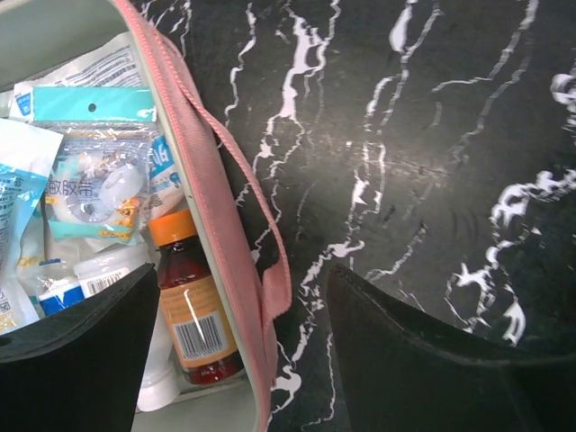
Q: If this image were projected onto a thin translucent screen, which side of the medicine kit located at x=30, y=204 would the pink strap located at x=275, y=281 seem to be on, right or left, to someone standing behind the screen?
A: Left
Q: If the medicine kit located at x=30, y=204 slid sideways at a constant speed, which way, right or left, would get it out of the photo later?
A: Right
